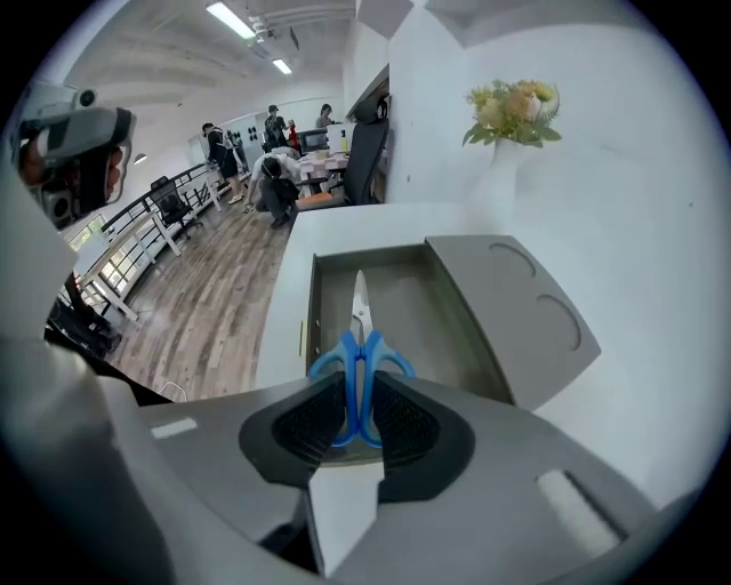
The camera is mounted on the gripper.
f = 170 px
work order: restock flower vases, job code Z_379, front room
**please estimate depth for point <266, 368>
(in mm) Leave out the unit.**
179

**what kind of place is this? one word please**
office

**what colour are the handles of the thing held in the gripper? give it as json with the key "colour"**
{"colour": "blue"}

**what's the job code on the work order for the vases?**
the job code is Z_379.

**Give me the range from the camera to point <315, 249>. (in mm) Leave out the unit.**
323

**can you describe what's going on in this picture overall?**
a gripper is holding a pair of scissors over an open grey box on a white table, with flowers in a white vase nearby. behind it is a bright room with a wood-look floor, desks and office chairs. a few people are standing around back there, and one is crouched or bending down.

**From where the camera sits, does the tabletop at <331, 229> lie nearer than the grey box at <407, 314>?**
Nope

